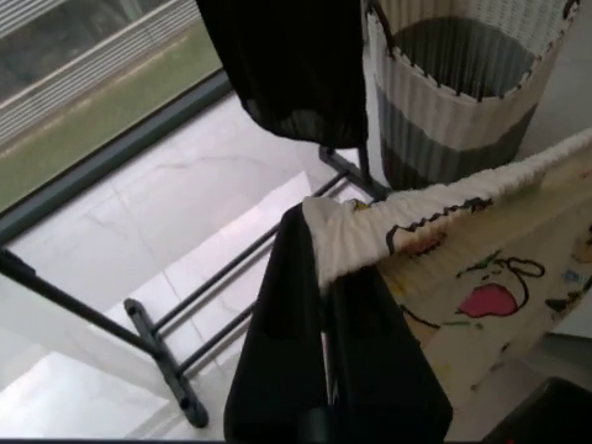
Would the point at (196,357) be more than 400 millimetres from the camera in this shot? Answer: Yes
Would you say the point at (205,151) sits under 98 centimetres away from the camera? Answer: No
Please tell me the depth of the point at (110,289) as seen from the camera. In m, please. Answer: 1.237
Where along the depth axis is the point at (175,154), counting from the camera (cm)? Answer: 152.5
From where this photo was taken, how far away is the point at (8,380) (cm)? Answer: 112.0
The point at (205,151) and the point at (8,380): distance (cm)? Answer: 95.8
